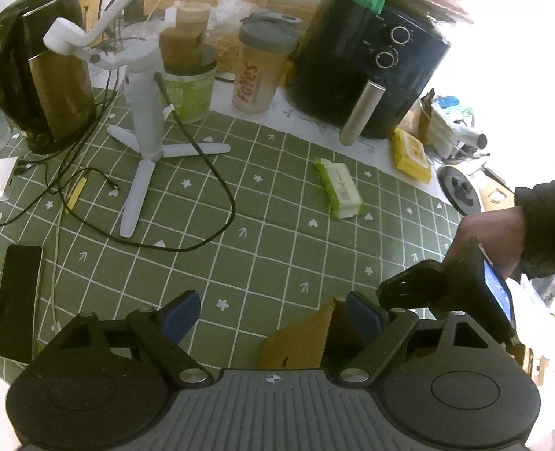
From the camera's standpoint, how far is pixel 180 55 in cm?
30.0

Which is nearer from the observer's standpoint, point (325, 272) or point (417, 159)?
point (325, 272)

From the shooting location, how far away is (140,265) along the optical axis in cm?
29.7

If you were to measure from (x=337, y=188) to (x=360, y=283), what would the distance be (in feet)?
0.488

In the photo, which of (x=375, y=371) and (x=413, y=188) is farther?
(x=413, y=188)

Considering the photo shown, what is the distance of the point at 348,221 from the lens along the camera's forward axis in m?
0.415

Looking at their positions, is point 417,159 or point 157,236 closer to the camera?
point 157,236

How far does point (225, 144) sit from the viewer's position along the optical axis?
41.2 centimetres

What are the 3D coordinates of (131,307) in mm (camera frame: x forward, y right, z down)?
(272, -168, 93)

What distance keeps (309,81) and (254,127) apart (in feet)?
0.451

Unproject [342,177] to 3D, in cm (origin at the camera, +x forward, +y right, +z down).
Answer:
(42.7, 10.4, -7.8)

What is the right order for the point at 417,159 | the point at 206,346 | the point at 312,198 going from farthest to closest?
1. the point at 417,159
2. the point at 312,198
3. the point at 206,346

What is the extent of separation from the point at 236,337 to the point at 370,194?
32.5cm

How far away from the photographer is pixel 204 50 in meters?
0.352

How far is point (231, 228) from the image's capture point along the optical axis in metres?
0.354

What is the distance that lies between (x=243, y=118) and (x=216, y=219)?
214 millimetres

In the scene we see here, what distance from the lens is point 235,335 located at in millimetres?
293

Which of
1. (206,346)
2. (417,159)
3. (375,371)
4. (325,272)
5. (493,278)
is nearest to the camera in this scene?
(375,371)

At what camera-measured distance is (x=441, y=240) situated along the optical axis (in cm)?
46.4

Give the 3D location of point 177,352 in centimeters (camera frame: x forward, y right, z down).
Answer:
(6.8, -2.8, 3.6)

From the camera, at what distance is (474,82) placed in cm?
59.8

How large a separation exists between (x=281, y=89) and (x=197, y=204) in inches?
13.31

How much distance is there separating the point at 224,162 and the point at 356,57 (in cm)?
28.0
